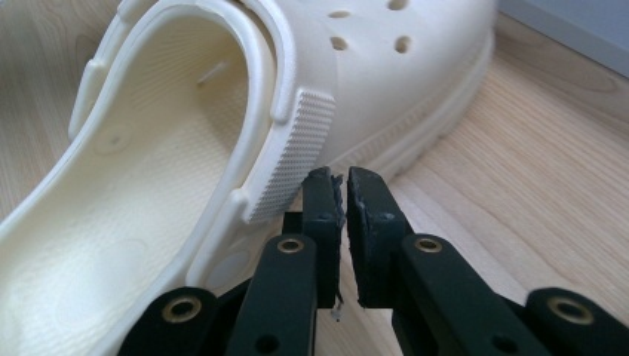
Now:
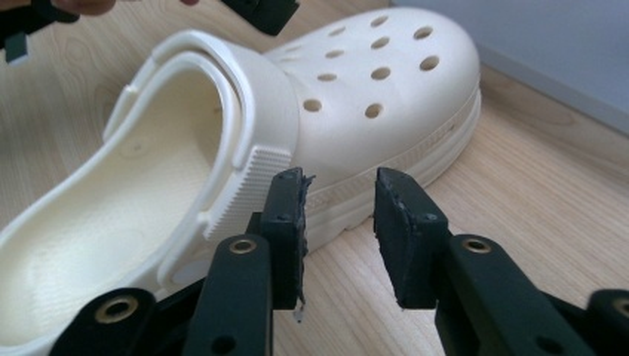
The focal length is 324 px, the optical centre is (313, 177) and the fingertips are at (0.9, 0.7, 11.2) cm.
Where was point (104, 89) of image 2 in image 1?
[86, 40]
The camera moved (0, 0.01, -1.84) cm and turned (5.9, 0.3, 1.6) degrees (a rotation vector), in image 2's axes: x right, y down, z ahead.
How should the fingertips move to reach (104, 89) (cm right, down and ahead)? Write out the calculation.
Match in image 1: (86, 40)
Lens distortion: small
Without the rotation = (86, 40) rotated by (-5.9, -0.3, -1.6) degrees = (89, 83)
Parallax in x = 89 - 104 = -15 px
Pixels from centre = 89 - 313 = -224 px
Depth = (focal length * move right - pixels from centre * move ahead) / parallax = (324 * 0 - (-224) * (-1.84)) / (-15) = (0 - 412.16) / (-15) = -412.16 / (-15) = 27.5 cm
Right of the camera: about -18.0 cm
Down from the camera: about -7.6 cm
Offset = (right, down, depth) - fingertips = (-18.0, -7.6, 27.5) - (0.9, 0.7, 11.2) = (-18.9, -8.3, 16.3) cm
Would closing now pinch that exact spot? no
